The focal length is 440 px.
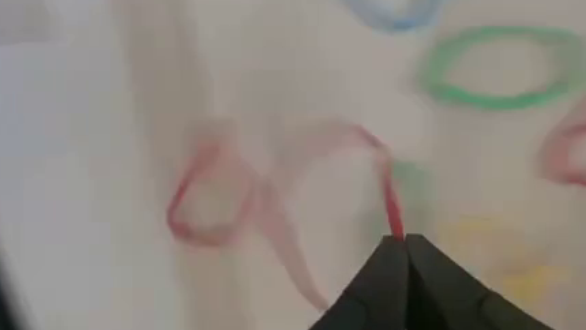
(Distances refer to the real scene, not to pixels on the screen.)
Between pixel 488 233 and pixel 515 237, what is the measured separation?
0.02 metres

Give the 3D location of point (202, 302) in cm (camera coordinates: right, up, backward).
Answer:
(-4.0, -6.2, -20.4)

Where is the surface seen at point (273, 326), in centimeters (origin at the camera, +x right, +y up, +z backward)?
(-0.9, -7.8, -21.2)

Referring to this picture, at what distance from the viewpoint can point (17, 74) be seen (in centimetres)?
17.0

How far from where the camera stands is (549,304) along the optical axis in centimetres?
22.8

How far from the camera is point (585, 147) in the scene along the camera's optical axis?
203 mm

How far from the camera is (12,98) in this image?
0.564 feet

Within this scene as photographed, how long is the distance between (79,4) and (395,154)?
0.13 meters

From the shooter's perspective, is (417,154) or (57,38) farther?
(417,154)

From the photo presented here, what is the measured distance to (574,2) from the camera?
0.593 ft

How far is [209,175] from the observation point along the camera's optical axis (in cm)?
18.7

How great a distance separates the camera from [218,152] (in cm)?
18.5

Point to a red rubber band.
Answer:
[271,198]

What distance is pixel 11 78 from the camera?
0.17 meters

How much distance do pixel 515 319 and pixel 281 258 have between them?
148mm

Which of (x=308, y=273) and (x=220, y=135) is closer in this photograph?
(x=220, y=135)
